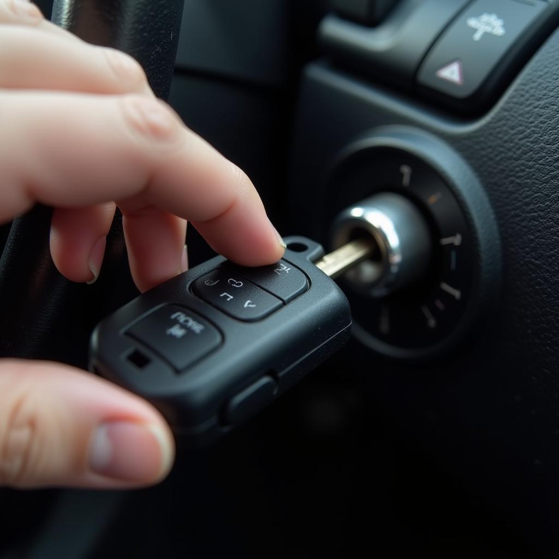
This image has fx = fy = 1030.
What depth would a depth sensor at the camera report for the metal key blade? 28.6 cm
Please tell me whether the black key fob or the point at (437, 275) is farther from the camera. the point at (437, 275)
The point at (304, 279) is how far from the camera? 24.3 cm
the depth at the key fob button at pixel (177, 334)? 21.9 cm
